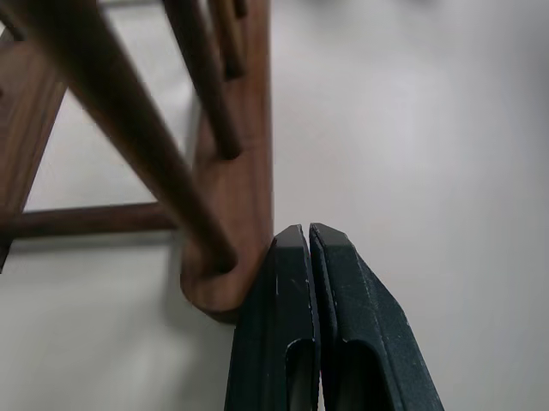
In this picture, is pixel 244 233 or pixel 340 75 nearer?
pixel 244 233

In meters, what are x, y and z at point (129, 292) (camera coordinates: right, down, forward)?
(-0.044, 0.027, 0.104)

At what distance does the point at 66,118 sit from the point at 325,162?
11.6cm

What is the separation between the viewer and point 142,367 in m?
0.09

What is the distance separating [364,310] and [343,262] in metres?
0.01

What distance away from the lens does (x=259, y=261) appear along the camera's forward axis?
0.302 feet

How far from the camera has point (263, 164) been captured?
4.17 inches

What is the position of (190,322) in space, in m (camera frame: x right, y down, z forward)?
(-0.025, 0.034, 0.099)

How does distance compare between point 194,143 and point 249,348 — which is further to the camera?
point 194,143

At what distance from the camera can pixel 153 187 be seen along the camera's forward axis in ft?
0.20

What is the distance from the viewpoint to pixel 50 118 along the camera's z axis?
0.15 m

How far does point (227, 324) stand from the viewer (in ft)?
0.32

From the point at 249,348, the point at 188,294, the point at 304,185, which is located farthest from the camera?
the point at 304,185

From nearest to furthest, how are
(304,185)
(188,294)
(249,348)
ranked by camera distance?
(249,348) → (188,294) → (304,185)

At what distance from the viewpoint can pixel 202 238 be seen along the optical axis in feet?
0.25

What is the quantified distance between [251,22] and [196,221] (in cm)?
10.7

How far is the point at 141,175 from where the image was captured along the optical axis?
0.195 ft

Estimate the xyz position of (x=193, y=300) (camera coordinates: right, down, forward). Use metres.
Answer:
(-0.022, 0.025, 0.091)

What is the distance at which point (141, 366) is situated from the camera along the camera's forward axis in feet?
0.31

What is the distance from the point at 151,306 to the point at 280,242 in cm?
4.6

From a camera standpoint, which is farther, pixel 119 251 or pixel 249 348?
pixel 119 251

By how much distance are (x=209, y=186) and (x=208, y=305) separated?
0.04 m

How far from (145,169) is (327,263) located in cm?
4.1
